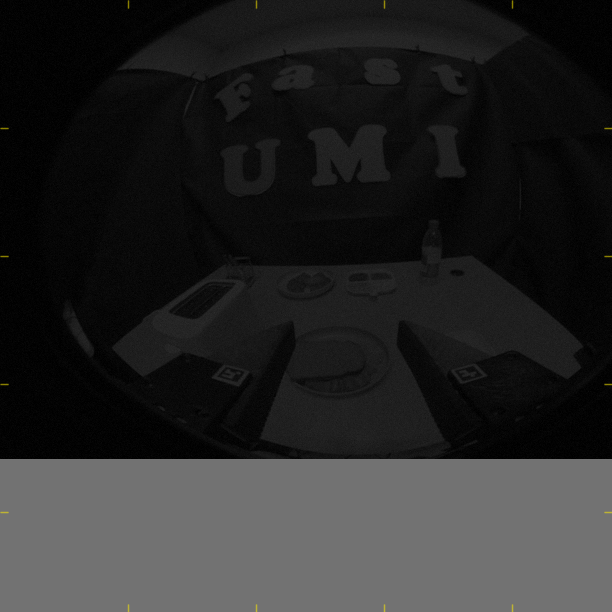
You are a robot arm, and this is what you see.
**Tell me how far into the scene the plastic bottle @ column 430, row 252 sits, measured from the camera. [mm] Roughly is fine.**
528

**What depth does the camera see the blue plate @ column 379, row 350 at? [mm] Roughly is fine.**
309

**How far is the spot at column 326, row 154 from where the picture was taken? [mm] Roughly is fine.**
894

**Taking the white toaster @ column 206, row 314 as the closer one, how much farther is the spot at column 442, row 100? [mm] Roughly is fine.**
413

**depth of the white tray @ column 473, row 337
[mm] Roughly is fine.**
265

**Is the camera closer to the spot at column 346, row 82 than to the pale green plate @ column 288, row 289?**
no

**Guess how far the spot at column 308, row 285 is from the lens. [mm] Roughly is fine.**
658

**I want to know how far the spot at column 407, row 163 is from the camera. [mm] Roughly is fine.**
815

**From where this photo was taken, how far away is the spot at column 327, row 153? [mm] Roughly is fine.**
892

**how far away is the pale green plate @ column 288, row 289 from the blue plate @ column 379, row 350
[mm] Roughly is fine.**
392

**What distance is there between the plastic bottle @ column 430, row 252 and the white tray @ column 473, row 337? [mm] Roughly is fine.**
322

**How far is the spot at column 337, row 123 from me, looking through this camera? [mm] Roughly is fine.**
852

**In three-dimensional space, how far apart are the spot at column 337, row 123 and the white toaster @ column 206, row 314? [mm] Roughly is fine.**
964

